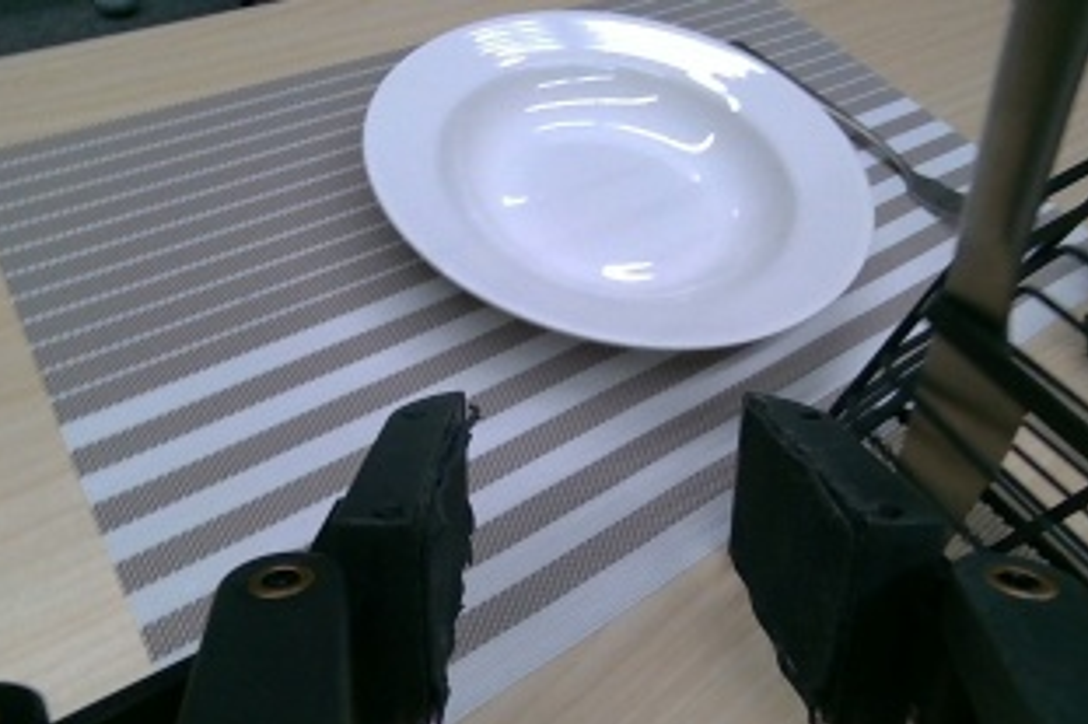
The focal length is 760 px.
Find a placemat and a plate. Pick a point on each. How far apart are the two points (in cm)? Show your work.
Placemat: pixel (239, 320), depth ≈ 28.4 cm
Plate: pixel (617, 176), depth ≈ 34.6 cm
Difference in the image plane ≈ 16.5 cm
Depth difference = 34.6 − 28.4 = 6.2 cm
Distance = √(difference in the image plane² + depth difference²) = √(16.5² + 6.2²) = 17.6 cm
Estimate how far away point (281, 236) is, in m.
0.310
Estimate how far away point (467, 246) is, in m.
0.280
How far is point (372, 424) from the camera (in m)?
0.267
